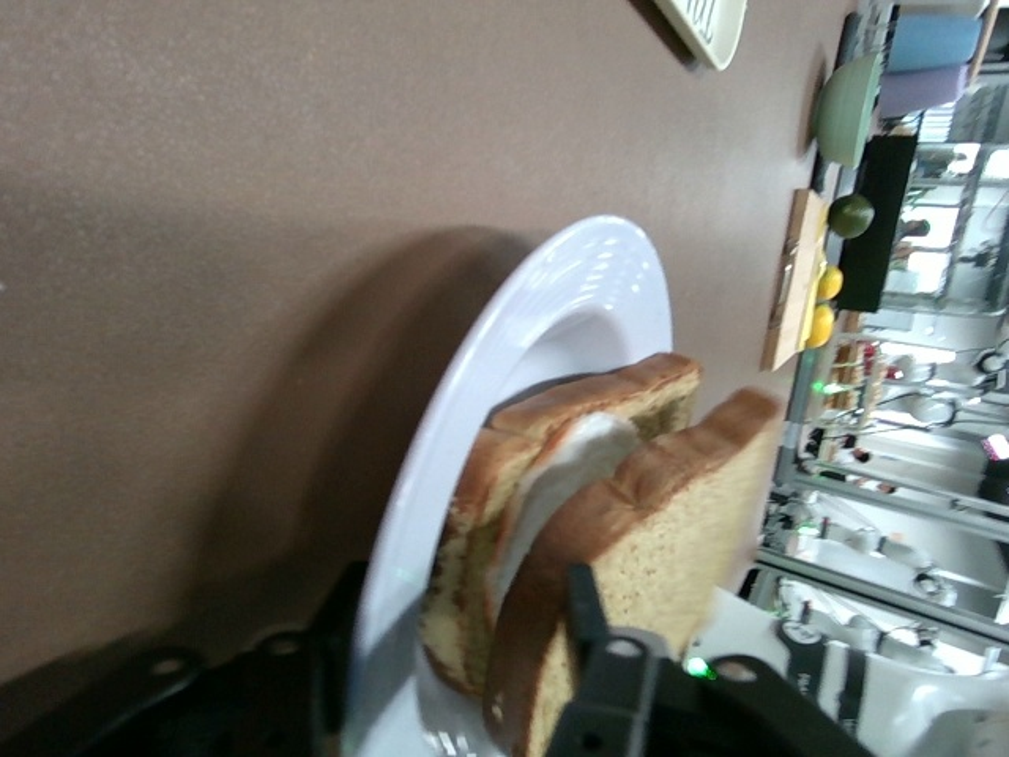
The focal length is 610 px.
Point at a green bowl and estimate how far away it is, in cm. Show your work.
Pixel: (842, 119)
Endpoints: (819, 100), (870, 112)
Size in pixels = sqrt((870 - 819)^2 + (112 - 100)^2) = 52 px
Physical size ≈ 5.9 cm
Depth = focal length * physical size / size in pixels = 610 * 5.9 / 52 = 69.2 cm
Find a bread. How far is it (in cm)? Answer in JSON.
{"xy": [656, 529], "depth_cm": 17.6}
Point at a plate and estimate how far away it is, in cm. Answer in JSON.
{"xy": [584, 308], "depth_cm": 20.2}
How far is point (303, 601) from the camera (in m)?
0.16
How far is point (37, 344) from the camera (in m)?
0.09
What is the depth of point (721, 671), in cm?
10.8
